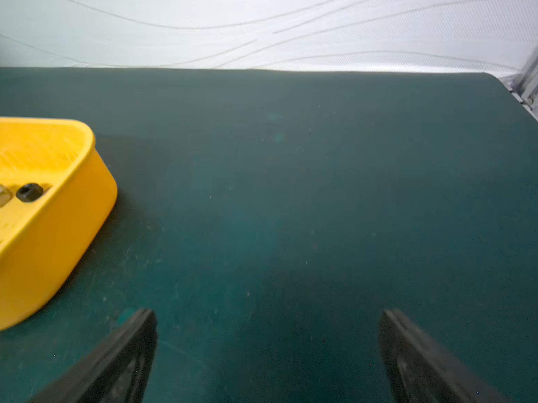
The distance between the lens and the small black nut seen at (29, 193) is 0.241 metres.
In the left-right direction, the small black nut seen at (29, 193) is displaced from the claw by 0.241 metres left.
